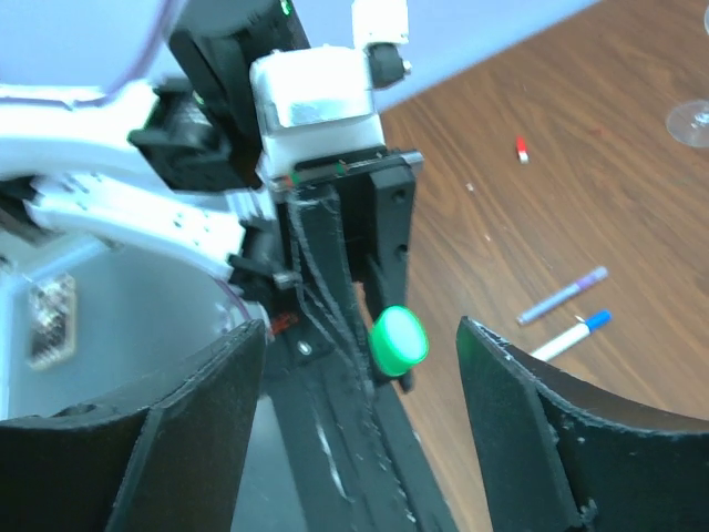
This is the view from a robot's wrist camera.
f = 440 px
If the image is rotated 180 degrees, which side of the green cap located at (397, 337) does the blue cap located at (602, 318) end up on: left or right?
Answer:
left
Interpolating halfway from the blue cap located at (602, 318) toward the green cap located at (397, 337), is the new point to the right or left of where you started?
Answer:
left
